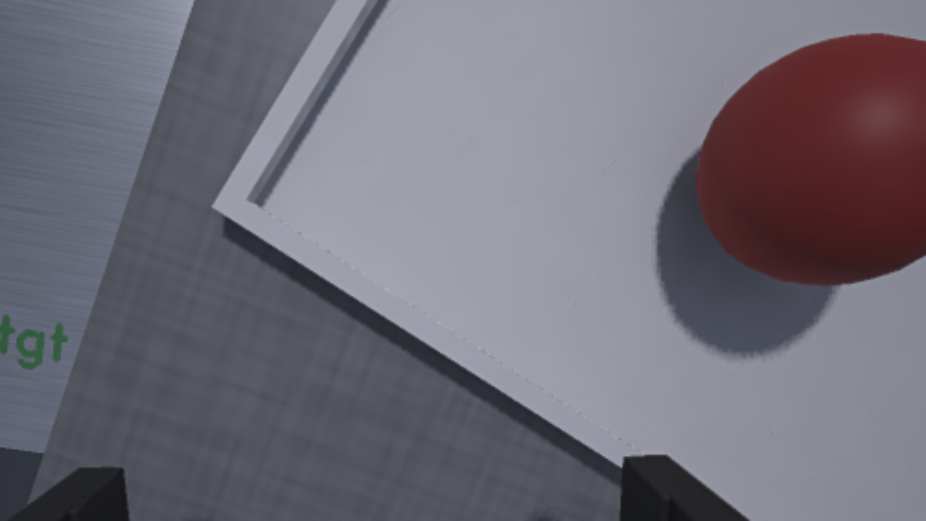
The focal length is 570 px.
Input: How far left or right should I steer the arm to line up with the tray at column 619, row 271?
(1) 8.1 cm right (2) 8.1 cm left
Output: 1
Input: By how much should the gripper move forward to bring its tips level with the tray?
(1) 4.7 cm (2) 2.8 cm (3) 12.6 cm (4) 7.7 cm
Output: 4
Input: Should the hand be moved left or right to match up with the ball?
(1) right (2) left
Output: 1
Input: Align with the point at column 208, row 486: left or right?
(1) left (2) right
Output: 1
